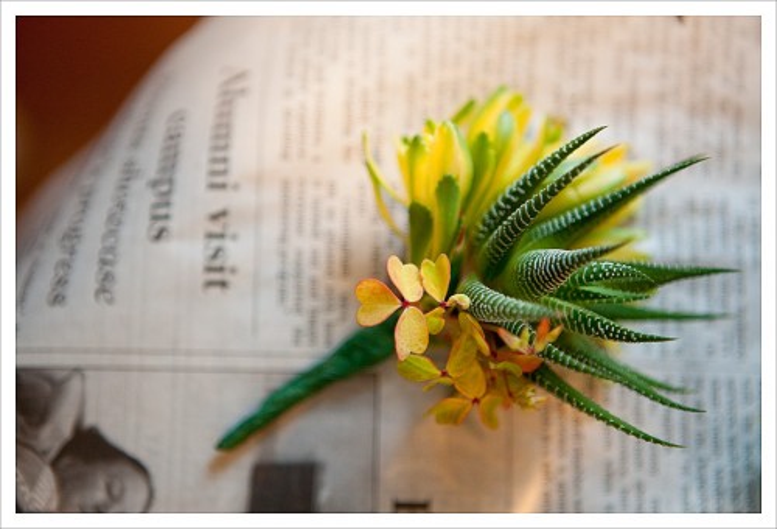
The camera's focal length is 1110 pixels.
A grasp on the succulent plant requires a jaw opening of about 8.8 centimeters.
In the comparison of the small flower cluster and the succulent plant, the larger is the succulent plant.
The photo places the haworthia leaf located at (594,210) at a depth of 24.4 centimeters.
